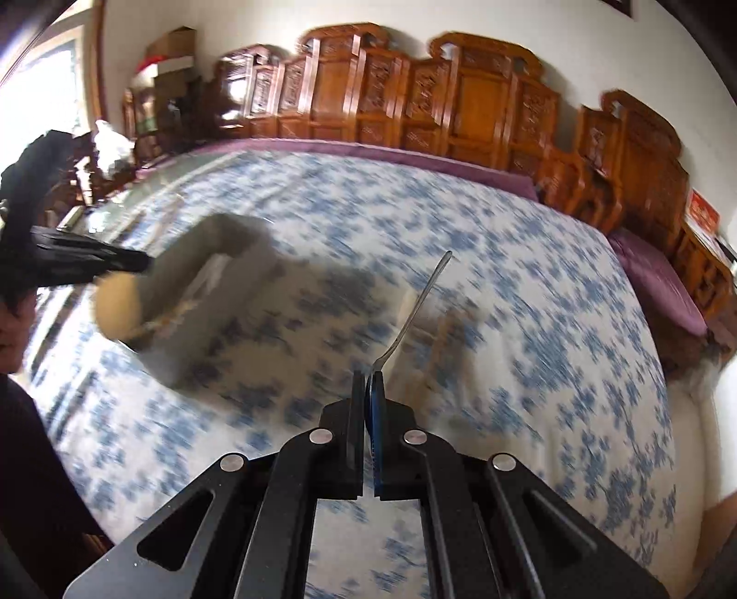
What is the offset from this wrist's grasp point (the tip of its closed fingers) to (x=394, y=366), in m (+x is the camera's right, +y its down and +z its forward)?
(0.022, 0.011, 0.112)

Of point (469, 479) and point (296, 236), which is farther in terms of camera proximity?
point (296, 236)

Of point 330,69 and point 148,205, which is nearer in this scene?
point 148,205

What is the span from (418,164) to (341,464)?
1.086 m

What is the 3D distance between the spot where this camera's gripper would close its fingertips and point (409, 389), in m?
0.107

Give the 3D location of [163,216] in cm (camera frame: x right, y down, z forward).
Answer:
(-40.9, -18.9, 44.0)

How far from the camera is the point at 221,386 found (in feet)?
0.712

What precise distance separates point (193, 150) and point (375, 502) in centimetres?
183.3

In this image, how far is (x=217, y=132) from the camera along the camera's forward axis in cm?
140.1

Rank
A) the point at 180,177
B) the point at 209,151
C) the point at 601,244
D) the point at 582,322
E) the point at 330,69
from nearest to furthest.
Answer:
1. the point at 582,322
2. the point at 601,244
3. the point at 180,177
4. the point at 330,69
5. the point at 209,151

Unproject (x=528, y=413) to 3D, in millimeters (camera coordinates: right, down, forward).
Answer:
(142, 90, 208)

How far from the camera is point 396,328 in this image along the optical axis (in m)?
0.271

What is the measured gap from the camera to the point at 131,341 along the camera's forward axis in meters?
0.219

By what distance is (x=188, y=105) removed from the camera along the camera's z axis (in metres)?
1.200

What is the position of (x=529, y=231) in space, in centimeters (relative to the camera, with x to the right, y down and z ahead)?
(29.1, -14.3, 43.3)

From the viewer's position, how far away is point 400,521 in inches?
6.02

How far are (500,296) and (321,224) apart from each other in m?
0.265

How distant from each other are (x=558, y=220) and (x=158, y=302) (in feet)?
2.360

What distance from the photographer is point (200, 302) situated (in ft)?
0.703

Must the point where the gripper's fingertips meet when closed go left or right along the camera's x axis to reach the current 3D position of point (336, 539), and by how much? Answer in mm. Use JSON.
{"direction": "left", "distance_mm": 21}

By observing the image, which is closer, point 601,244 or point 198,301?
point 198,301

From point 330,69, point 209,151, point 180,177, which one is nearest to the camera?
point 180,177

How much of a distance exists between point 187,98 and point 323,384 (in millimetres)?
2069

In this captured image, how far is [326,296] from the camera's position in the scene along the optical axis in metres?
0.296

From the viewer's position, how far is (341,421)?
0.089 meters

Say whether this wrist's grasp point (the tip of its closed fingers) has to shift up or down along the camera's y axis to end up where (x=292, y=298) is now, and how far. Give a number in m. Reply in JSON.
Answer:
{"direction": "up", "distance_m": 0.049}

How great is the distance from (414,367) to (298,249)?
21.7 cm
